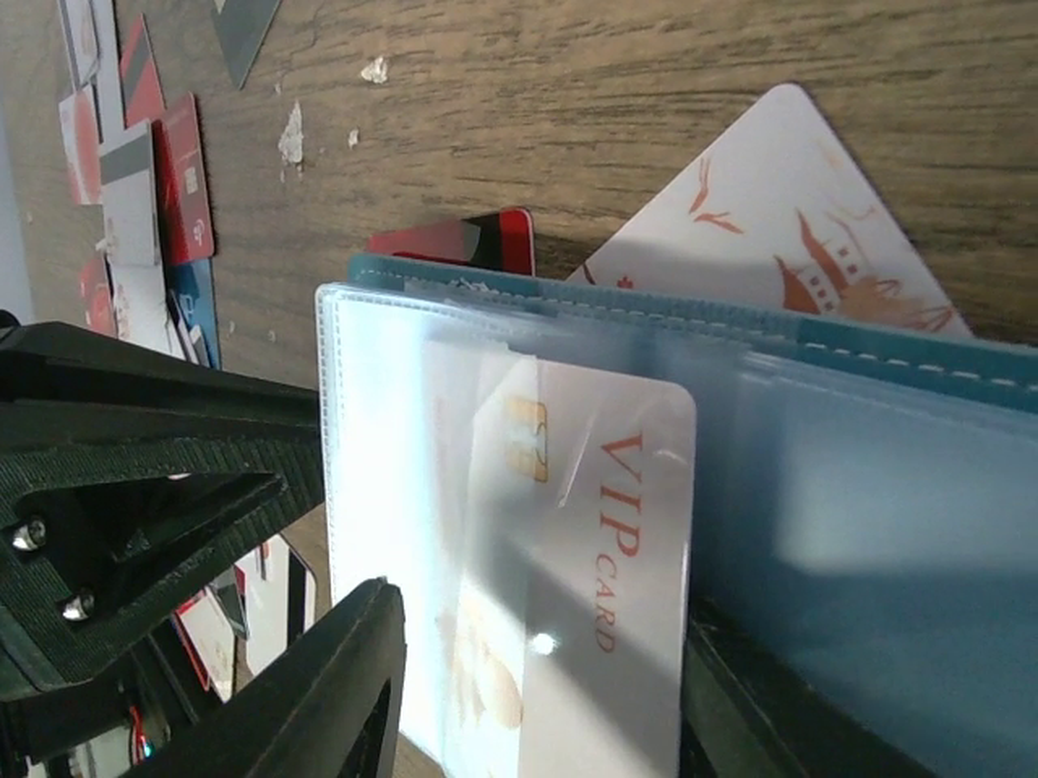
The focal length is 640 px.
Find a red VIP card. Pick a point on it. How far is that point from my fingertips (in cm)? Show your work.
Where the fingertips would meet: at (526, 617), depth ≈ 9.5 cm
Red VIP card: at (185, 211), depth ≈ 22.8 cm
Ahead = object depth − fingertip depth = 22.8 − 9.5 = 13.3 cm
Right of the fingertips ≈ -12.2 cm
Down from the fingertips ≈ -9.9 cm
Straight-line distance = √(ahead² + right² + down²) = √(13.3² + (-12.2)² + (-9.9)²) = 20.6 cm
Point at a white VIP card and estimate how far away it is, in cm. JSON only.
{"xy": [560, 619], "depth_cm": 8.8}
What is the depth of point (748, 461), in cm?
7.6
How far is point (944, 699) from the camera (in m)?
0.07
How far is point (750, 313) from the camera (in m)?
0.08
